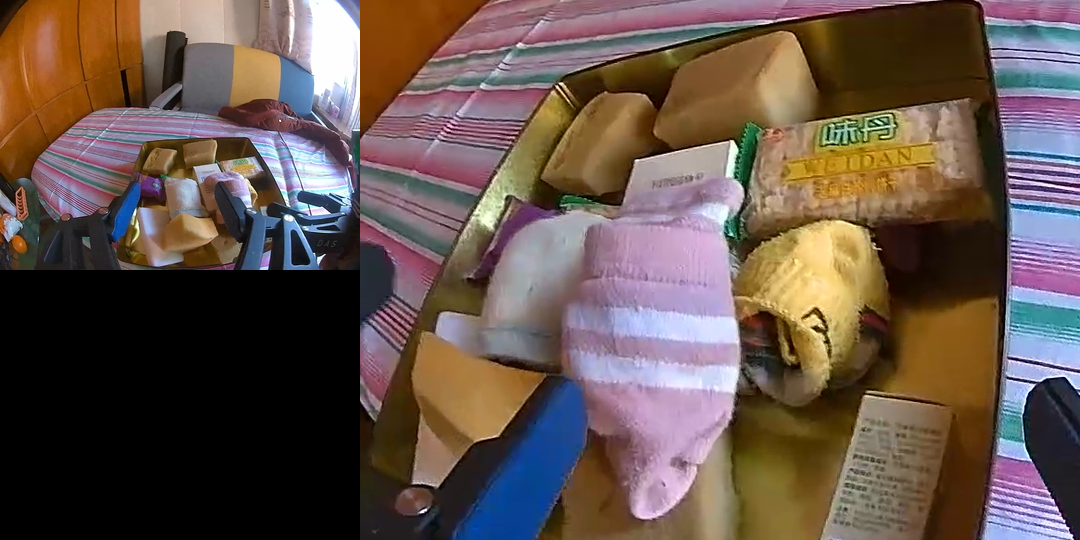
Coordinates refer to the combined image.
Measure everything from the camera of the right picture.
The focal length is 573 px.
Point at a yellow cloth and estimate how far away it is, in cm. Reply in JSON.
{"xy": [817, 294], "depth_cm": 18.2}
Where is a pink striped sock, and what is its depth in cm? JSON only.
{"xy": [659, 340], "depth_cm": 15.2}
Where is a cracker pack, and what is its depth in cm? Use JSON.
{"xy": [863, 164], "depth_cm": 21.3}
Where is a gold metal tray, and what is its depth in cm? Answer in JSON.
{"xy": [900, 35], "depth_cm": 28.0}
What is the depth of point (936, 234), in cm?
24.4
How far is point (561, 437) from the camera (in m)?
0.099
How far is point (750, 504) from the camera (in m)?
0.198
